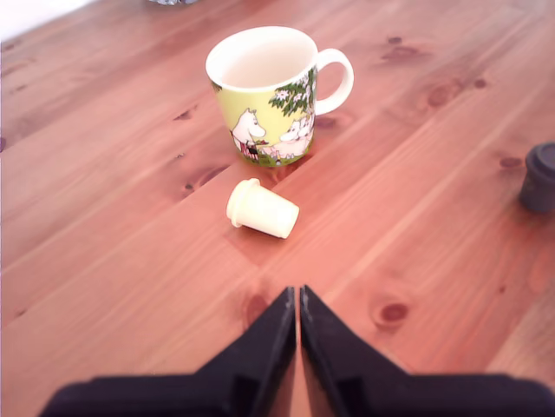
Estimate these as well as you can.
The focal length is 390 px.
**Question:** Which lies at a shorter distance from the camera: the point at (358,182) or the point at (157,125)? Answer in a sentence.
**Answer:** Between the point at (358,182) and the point at (157,125), the one more in the foreground is the point at (358,182).

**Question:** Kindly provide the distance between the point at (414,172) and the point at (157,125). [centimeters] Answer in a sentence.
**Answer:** The Euclidean distance from the point at (414,172) to the point at (157,125) measures 24.0 cm.

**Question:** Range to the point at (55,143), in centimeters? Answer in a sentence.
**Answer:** The depth of the point at (55,143) is 38.0 cm.

